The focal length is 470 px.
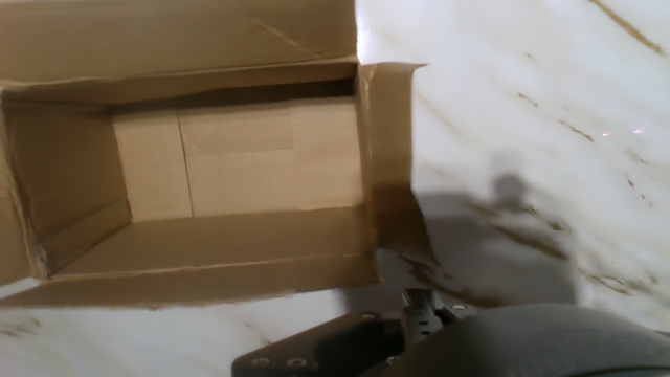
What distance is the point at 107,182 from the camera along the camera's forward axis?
39.4cm

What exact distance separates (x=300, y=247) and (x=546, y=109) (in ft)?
0.84

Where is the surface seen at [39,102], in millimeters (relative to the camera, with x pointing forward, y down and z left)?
(318, -59, 203)

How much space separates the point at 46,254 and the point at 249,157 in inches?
6.87

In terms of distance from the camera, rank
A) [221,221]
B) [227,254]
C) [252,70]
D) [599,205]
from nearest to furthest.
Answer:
[252,70], [227,254], [221,221], [599,205]

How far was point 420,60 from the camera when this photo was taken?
1.362ft

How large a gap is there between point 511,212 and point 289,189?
204mm

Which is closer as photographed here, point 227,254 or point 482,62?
point 227,254

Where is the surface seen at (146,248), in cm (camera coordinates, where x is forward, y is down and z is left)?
(34.6, 4.2, 14.3)

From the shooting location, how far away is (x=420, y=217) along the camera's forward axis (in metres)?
0.24

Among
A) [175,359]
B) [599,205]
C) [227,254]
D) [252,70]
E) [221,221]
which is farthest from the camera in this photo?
[175,359]

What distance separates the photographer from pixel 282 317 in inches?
17.87

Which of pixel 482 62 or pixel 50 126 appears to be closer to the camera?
pixel 50 126

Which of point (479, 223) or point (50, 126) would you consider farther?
point (479, 223)

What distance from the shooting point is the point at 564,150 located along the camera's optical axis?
0.43m

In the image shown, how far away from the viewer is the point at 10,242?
0.28 meters

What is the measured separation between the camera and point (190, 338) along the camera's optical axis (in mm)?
459

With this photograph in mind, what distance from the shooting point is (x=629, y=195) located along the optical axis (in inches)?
17.00

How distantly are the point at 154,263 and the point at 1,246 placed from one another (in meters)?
0.09

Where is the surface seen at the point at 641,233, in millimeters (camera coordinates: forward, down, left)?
(437, 39, -275)

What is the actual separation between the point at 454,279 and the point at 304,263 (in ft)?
0.68

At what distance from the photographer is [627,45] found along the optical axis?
41.1 centimetres

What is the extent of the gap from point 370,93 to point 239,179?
19.3 cm
